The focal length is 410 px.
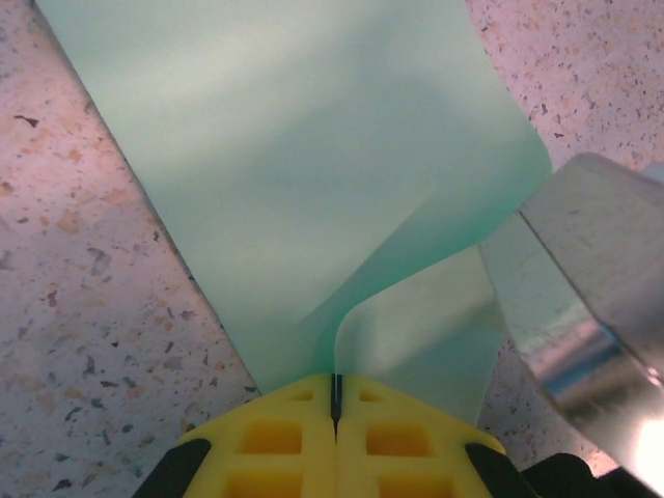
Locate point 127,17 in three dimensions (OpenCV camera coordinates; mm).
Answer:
(-40, -45, 78)

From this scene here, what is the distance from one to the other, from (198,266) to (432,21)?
89mm

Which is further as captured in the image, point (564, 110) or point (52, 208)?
point (564, 110)

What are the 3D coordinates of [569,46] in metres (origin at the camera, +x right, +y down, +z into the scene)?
(0.078, -0.067, 0.132)

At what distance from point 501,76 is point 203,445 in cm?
12.2

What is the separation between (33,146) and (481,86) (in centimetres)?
11.0

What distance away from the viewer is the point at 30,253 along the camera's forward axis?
7.2cm

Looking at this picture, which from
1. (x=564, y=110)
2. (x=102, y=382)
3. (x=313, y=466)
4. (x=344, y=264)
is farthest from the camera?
(x=564, y=110)

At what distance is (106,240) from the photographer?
7.7 centimetres

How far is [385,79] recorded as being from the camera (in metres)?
0.10

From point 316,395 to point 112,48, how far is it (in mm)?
78

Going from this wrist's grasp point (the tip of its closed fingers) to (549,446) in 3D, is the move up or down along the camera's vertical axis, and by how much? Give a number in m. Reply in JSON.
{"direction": "down", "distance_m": 0.029}

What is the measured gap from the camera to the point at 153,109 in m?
0.08

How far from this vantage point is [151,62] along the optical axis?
0.262 ft

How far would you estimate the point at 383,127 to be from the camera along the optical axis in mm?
102

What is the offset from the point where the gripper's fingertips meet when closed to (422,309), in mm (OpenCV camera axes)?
(22, -18, 12)

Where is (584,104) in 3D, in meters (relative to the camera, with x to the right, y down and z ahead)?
(0.085, -0.049, 0.135)

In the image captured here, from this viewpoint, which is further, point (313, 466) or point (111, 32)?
point (111, 32)

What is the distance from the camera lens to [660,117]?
0.502 ft

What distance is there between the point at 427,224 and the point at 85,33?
0.09 meters

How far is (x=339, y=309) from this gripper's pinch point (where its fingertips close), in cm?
2.0

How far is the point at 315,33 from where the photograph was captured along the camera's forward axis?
0.09 m

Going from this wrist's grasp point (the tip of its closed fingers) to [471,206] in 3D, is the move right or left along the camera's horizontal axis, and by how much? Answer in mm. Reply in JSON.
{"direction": "right", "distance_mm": 38}

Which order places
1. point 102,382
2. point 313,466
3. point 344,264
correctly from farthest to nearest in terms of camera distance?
point 344,264, point 102,382, point 313,466

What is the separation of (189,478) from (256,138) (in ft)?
0.21

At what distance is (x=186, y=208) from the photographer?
0.08 metres
